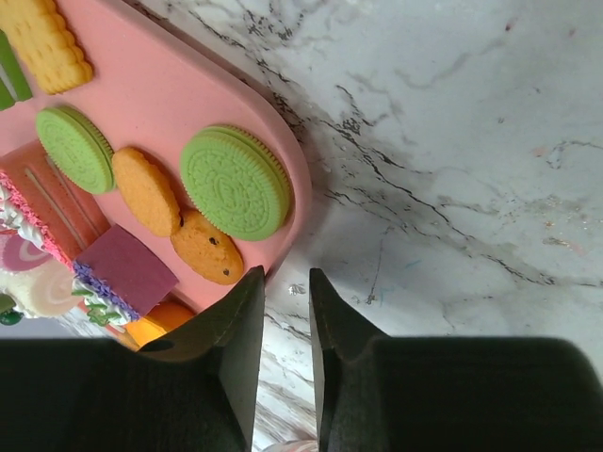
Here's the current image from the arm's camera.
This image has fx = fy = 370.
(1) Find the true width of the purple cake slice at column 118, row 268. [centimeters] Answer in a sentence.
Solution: In reality, the purple cake slice at column 118, row 268 is 4.7 cm wide.
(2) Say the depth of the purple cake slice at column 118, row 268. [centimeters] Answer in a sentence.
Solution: The camera sees the purple cake slice at column 118, row 268 at a depth of 19.9 cm.
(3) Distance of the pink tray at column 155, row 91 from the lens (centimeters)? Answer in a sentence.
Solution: The pink tray at column 155, row 91 has a depth from the camera of 12.5 cm.
